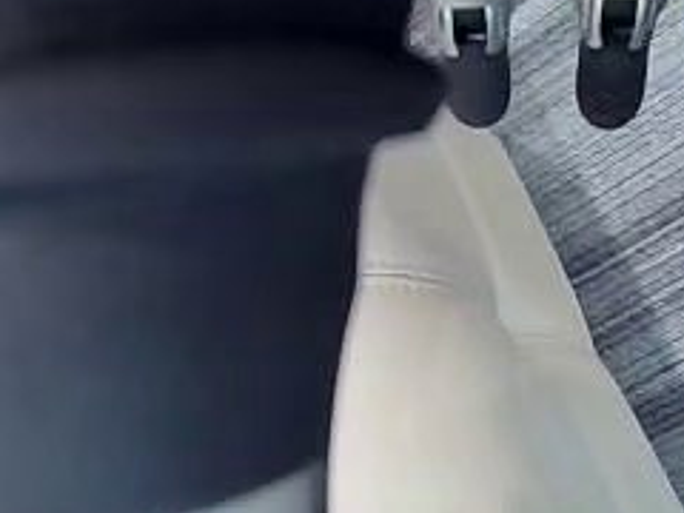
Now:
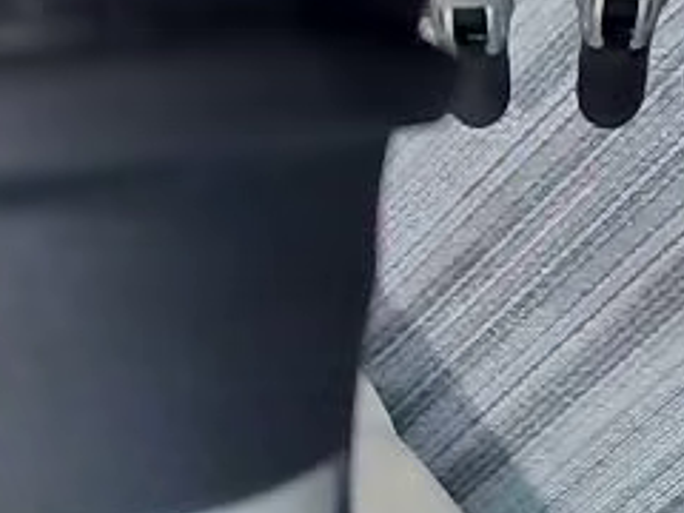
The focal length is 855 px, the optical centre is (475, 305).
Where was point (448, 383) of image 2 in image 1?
[650, 324]
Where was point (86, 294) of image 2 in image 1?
on the gripper
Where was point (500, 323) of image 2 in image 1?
out of view
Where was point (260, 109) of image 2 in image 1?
on the gripper
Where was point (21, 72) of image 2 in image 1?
on the gripper
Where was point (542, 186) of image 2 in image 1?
out of view
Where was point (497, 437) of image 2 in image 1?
out of view
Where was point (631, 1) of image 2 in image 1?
on the gripper
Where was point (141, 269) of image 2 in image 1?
on the gripper
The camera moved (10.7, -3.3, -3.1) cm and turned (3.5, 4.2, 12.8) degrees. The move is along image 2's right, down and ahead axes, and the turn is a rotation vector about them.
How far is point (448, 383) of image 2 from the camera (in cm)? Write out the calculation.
In image 1: (650, 324)
Lens distortion: small
Corrected for the turn = (650, 324) rotated by (-3.5, -4.2, -12.8) degrees = (592, 343)
Parallax in x = 592 − 448 = 144 px
Pixels from centre = 592 − 475 = 117 px
Depth = (focal length × move right − pixels from centre × move ahead) ÷ parallax = (855 × 10.7 − 117 × (-3.1)) ÷ 144 = (9148.5 − (-362.7)) ÷ 144 = 9511.2 ÷ 144 = 66.1 cm
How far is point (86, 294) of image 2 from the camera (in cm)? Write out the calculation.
In image 1: it moves with the camera, so can't triangulate
Depth by eye ≈ 4.8 cm
